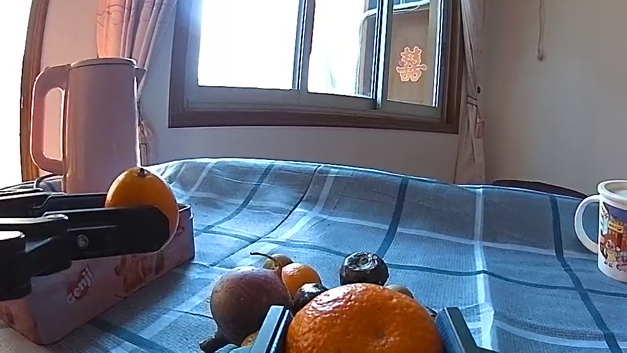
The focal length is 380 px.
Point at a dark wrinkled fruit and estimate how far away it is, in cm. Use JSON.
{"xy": [363, 269], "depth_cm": 30.3}
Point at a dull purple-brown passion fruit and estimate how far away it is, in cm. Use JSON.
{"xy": [248, 305], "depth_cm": 19.7}
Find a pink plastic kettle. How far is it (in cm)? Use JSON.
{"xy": [92, 124], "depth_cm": 45.7}
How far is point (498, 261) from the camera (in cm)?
39.4
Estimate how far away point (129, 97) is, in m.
0.495
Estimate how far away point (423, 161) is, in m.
2.301
